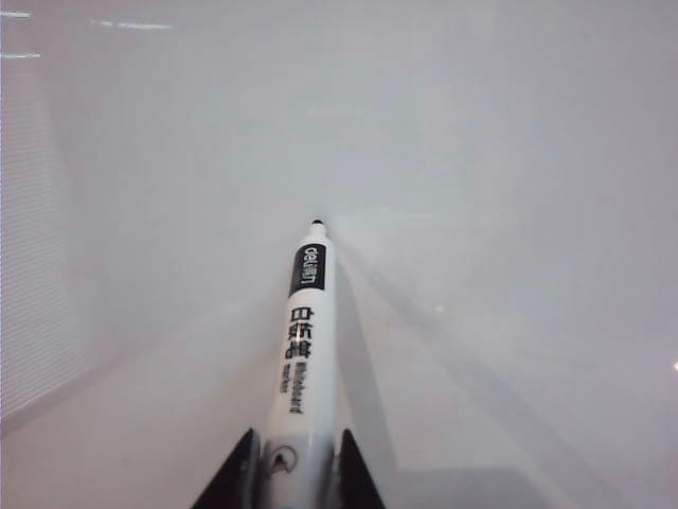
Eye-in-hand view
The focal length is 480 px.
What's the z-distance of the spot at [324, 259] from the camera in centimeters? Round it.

22 cm

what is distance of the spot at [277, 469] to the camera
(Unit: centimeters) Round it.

9 cm

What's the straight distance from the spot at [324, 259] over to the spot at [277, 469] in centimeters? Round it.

13 cm

